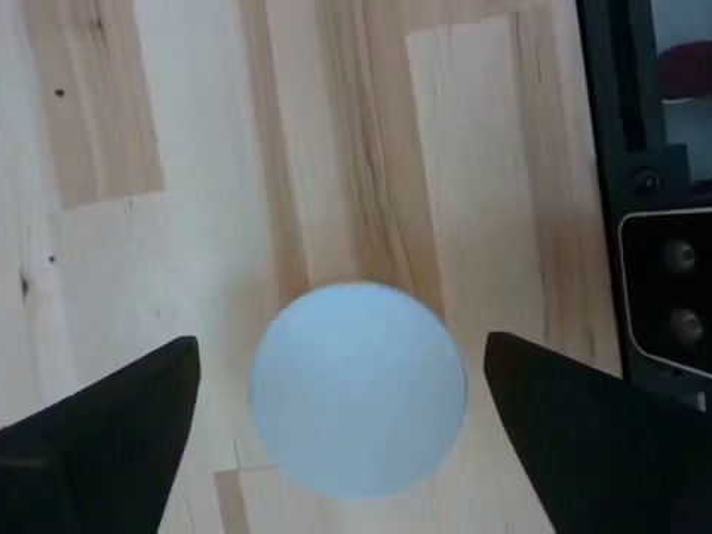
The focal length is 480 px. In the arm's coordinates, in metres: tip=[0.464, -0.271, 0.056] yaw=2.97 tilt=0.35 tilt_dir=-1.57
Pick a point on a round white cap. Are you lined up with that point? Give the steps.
Round white cap: at (358, 389)
Where the gripper would land: (339, 355)
Error right in the picture ≈ 0.004 m
Error up in the picture ≈ -0.004 m
Picture right, in the arm's axes = (cos(yaw), sin(yaw)) = (cos(2.97), sin(2.97)) = (-0.985, 0.171)
Picture up, in the arm's axes = (-sin(yaw), cos(yaw)) = (-0.171, -0.985)
Move = error right · picture right + error up · picture up = 0.004 · (-0.985, 0.171) + (-0.004) · (-0.171, -0.985) = (-0.003, 0.005) m
New position = tip + move = (0.464, -0.271) + (-0.003, 0.005) = (0.461, -0.266) m
Length of the move = √((-0.003)² + 0.005²) = 0.006 m
Lined up (within 0.02 m)? 0.006 < 0.02, so yes
